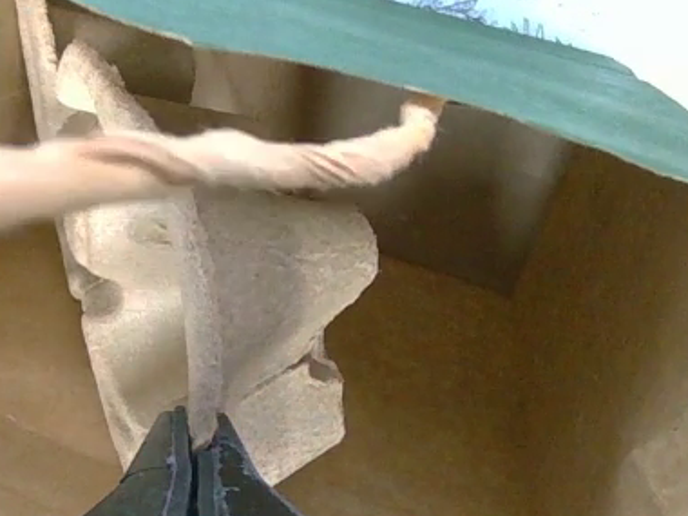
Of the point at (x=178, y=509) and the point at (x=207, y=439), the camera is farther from the point at (x=207, y=439).
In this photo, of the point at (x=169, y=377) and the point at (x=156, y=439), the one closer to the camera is the point at (x=156, y=439).
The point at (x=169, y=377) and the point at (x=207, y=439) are 4.9 cm apart.
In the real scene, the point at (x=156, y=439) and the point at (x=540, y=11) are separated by 28.9 cm, point to point.
